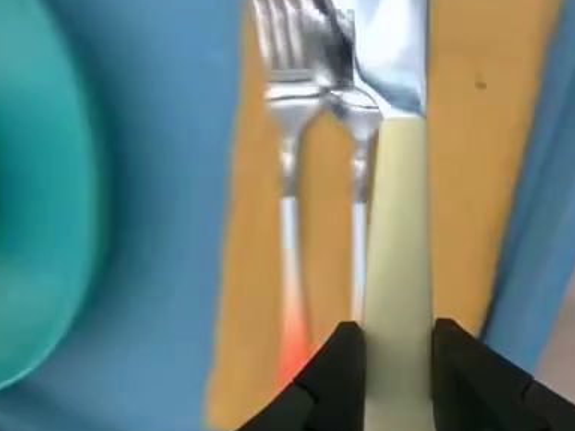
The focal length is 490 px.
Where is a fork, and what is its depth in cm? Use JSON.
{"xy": [294, 87], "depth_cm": 20.0}
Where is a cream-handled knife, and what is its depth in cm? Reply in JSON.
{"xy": [400, 312], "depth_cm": 9.5}
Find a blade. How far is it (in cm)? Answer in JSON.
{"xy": [391, 39], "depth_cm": 17.9}
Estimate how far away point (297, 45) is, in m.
0.19
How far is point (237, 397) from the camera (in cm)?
24.7
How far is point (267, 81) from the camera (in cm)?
20.5
